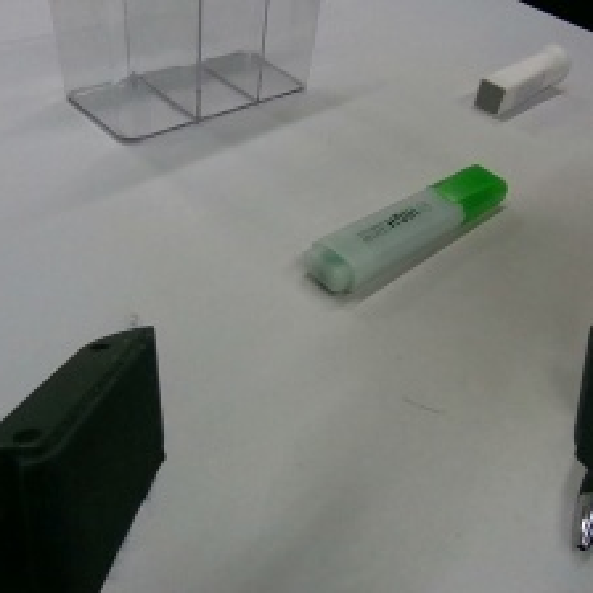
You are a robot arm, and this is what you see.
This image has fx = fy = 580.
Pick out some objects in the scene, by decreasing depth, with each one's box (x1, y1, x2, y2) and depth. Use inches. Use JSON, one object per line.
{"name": "white eraser", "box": [474, 45, 572, 116], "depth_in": 13.7}
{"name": "clear plastic organizer", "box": [50, 0, 320, 140], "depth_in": 10.1}
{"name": "green highlighter", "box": [304, 164, 508, 294], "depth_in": 9.3}

